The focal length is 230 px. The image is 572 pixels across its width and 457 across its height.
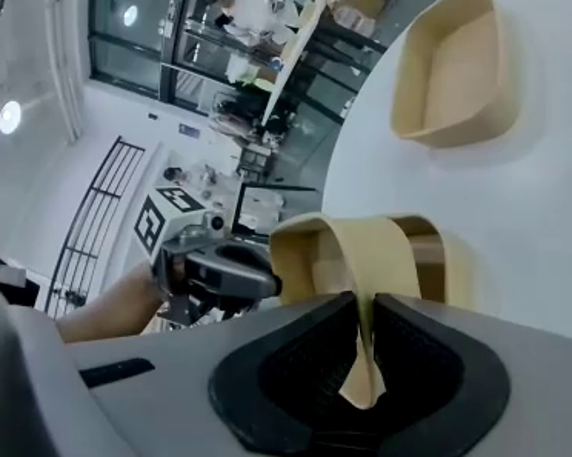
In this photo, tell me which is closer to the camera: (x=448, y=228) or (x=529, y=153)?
(x=529, y=153)

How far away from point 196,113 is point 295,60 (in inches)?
162.78

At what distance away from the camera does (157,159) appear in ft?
15.291

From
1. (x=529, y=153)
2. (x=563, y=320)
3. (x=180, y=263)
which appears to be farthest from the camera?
(x=180, y=263)

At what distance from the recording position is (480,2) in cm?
10.4

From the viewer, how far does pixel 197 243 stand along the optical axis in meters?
0.289

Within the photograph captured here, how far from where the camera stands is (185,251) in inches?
10.61

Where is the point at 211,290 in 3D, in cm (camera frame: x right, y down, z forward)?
(-8.3, 6.7, 26.9)

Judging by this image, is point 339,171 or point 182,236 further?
point 339,171

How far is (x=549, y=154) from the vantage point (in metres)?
0.083

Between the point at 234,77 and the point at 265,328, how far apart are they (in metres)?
1.436

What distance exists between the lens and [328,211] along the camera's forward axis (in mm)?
380

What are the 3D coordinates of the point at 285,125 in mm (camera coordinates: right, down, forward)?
(-87, -1849, 4072)

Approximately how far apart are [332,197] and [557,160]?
1.029 feet

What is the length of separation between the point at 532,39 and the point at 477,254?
0.648 ft

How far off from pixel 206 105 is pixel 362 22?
3.241 meters

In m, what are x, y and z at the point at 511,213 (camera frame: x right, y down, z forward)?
(0.153, -0.004, 0.113)

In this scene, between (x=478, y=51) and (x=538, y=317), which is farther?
(x=478, y=51)

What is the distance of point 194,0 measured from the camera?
2.517m

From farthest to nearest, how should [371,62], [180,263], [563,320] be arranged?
[371,62]
[180,263]
[563,320]

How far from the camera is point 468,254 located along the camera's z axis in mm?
145

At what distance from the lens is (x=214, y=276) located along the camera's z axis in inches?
10.25

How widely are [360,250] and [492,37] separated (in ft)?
0.778
